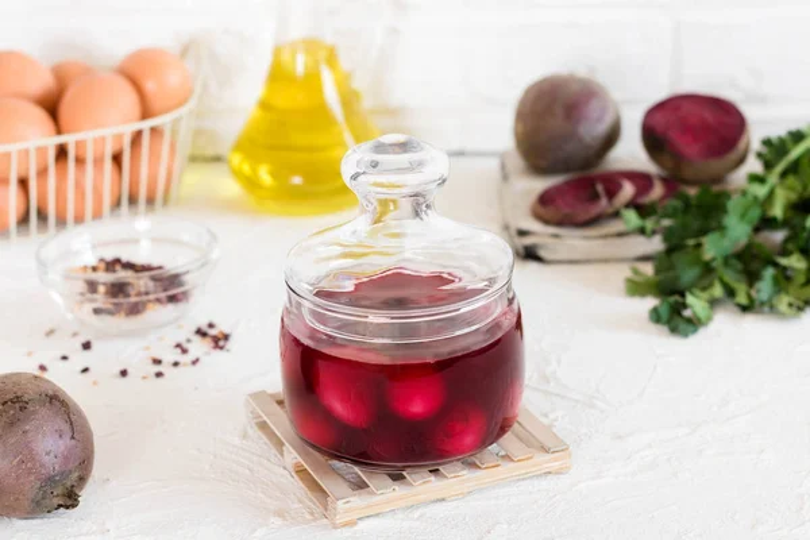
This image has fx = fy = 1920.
Find the distance between the spot at pixel <61, 348> and the whole beetroot at <566, 124>. Reply in plain English.
Roughly 36.0 cm.
Where along the depth axis is the wooden slatted trivet, counting from the camera? Reply in plain English.
85.2 cm, roughly.
Depth-wise, which is further back, the glass jar or the whole beetroot at <566, 124>? Reply in plain English.
The whole beetroot is more distant.
Is the gap between the camera and the glass jar lid smaller than 46 cm?
no
